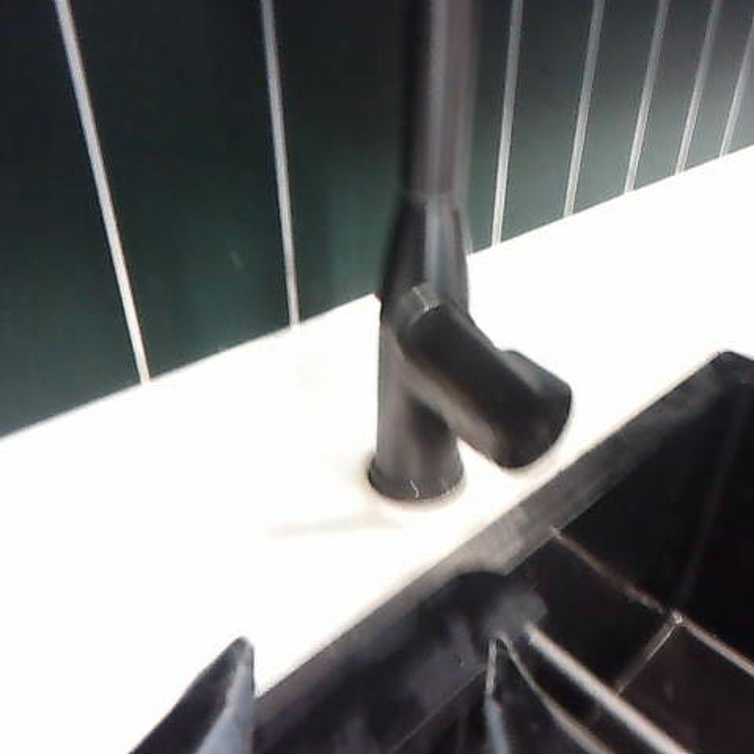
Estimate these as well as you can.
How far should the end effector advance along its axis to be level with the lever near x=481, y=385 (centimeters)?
roughly 16.0cm
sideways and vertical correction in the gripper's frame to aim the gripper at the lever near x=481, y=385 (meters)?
0.022m right; 0.048m down
